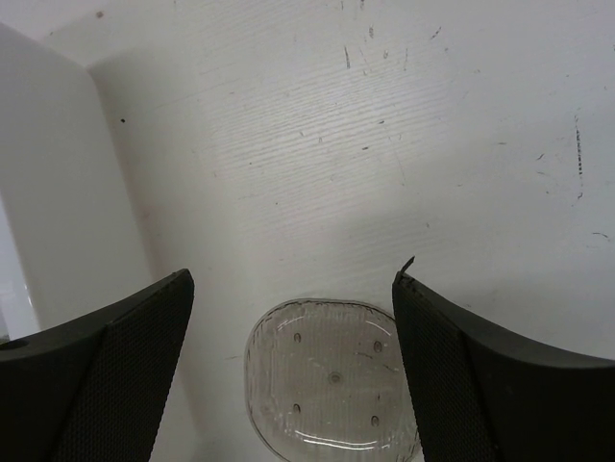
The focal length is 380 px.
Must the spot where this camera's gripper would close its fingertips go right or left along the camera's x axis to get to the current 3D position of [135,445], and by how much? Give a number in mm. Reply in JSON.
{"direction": "left", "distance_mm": 40}

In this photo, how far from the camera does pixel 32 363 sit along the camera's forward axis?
62 millimetres

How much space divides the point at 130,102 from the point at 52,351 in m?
0.316

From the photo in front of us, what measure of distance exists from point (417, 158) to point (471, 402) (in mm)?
222

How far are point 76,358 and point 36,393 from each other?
0.011 m

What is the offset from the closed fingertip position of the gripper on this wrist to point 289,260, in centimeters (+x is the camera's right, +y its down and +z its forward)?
(-0.8, 0.3, 15.9)

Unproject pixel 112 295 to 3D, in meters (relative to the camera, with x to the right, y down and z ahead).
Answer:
(-0.138, 0.042, 0.266)

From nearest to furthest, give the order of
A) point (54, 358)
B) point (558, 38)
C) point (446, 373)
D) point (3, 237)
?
point (54, 358), point (446, 373), point (3, 237), point (558, 38)

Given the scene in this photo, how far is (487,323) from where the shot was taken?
9.1 cm

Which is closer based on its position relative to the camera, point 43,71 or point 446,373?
point 446,373

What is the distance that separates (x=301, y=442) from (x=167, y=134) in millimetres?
289

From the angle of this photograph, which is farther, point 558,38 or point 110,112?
point 110,112

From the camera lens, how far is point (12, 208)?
0.197 meters

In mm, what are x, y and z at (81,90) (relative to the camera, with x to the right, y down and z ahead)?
(-186, -119, 305)

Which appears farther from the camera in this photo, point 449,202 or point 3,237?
point 449,202

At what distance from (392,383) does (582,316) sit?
14.3cm

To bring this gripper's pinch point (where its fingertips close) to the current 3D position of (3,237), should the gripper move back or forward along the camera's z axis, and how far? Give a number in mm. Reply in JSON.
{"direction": "forward", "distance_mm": 43}

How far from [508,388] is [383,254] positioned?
22.6cm

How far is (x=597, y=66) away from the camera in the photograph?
9.51 inches

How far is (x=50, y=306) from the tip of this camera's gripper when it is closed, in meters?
0.146

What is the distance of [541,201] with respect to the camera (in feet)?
0.844

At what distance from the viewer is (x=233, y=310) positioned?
1.068ft

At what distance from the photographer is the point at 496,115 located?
10.19 inches

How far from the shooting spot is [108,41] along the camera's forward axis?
0.330 metres

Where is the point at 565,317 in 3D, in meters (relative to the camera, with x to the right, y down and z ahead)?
(0.180, 0.056, 0.261)

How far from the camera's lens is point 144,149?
1.089 ft

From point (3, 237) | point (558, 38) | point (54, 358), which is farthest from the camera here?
point (558, 38)
